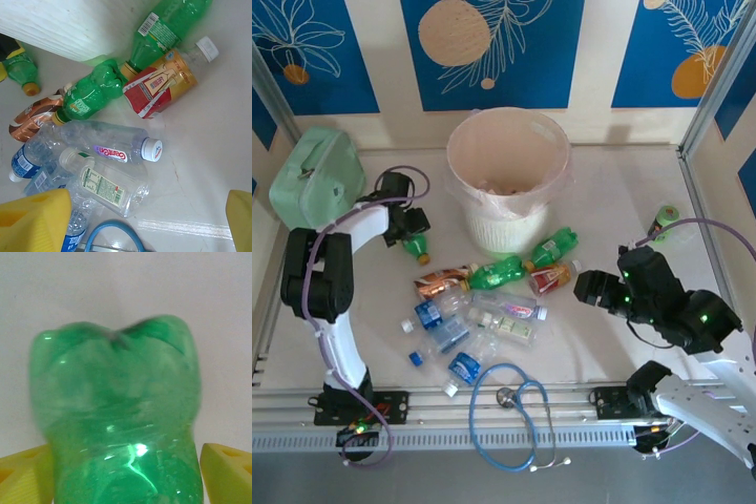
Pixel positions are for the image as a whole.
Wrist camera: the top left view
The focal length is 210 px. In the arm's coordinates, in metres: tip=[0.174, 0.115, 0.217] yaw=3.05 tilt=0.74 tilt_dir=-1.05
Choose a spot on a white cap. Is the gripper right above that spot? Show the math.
White cap: at (208, 49)
Spot straight below the gripper: (220, 168)
Gap right in the image ≈ -0.004 m
Gap up in the image ≈ 0.149 m
Image right, in the arm's axes = (cos(yaw), sin(yaw)) = (cos(3.05), sin(3.05)) = (-0.996, 0.091)
Image up, in the arm's axes = (-sin(yaw), cos(yaw)) = (-0.091, -0.996)
Move = gap right · image right + gap up · image up = -0.004 · (-0.996, 0.091) + 0.149 · (-0.091, -0.996) = (-0.010, -0.149) m
New position = tip + move = (0.174, 0.115) + (-0.010, -0.149) = (0.164, -0.034) m
Distance to move = √((-0.010)² + (-0.149)²) = 0.149 m
Lined up (within 0.02 m)? 0.149 ≥ 0.02, so no
